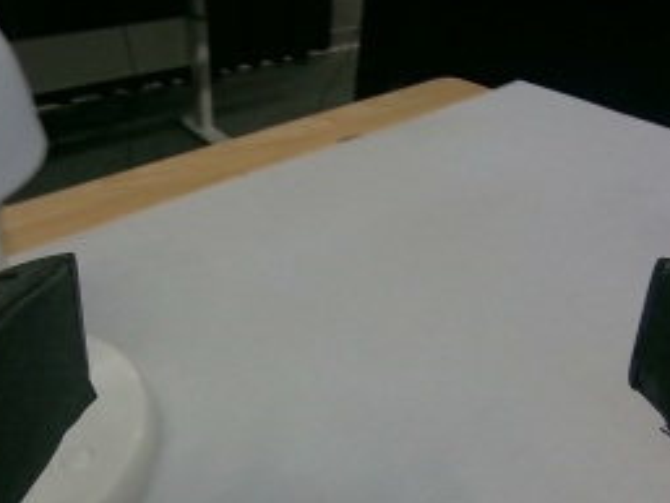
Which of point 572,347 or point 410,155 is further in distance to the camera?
point 410,155

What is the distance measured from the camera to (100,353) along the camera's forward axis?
0.248m

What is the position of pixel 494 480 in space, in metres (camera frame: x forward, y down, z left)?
(0.248, 0.100, -0.069)

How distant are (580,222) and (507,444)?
0.220 metres

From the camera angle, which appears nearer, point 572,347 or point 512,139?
point 572,347

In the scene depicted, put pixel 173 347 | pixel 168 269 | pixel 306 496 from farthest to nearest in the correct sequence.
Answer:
1. pixel 168 269
2. pixel 173 347
3. pixel 306 496

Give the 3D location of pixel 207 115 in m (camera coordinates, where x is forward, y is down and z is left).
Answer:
(1.708, -0.413, 0.391)

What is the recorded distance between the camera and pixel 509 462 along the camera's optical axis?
0.256m

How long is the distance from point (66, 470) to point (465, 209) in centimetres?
32.1

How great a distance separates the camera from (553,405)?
0.285m

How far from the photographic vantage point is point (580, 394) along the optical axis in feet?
0.957

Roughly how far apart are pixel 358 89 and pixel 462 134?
1025 mm

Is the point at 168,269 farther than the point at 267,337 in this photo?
Yes

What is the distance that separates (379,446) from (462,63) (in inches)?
43.21

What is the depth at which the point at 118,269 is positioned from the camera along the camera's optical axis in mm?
343

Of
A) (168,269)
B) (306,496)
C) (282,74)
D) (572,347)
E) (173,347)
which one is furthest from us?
(282,74)

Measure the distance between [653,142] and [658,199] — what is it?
0.115 metres

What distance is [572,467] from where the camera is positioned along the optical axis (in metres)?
0.257

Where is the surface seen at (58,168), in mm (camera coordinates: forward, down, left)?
(1561, -237, 784)

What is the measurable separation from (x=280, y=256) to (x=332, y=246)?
0.120 feet

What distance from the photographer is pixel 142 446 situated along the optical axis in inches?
8.53

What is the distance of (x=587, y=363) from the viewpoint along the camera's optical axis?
1.018 ft

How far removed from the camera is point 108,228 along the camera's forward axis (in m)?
0.378
